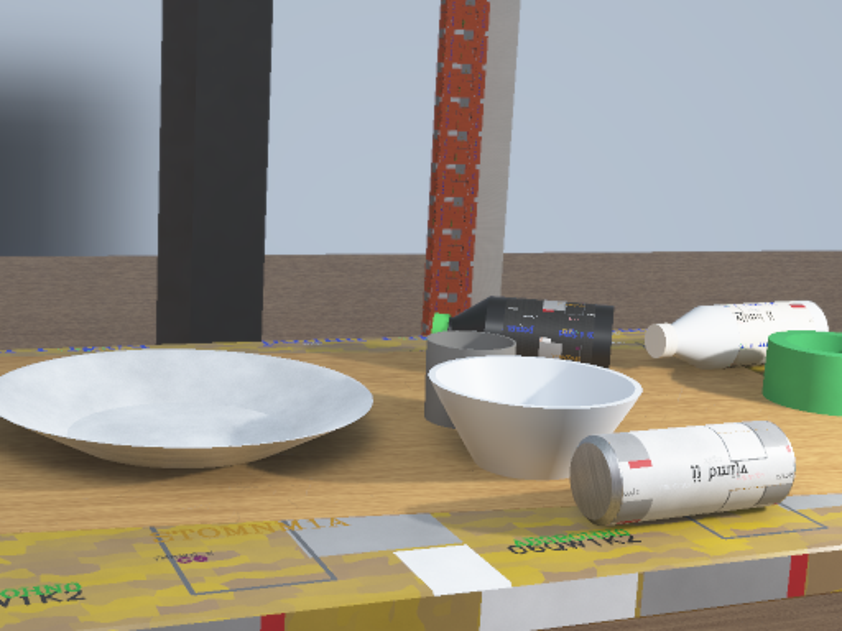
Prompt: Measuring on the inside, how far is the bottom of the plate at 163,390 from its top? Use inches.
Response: 1.1

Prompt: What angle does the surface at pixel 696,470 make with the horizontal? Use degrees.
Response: 70

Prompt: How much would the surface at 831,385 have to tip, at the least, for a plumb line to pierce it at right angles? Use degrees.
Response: 90

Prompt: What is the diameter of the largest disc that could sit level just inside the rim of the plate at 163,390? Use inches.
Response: 10.0

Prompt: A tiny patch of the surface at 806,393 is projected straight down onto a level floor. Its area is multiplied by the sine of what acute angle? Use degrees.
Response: 0

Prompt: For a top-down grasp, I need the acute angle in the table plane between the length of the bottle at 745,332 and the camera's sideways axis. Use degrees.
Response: 28

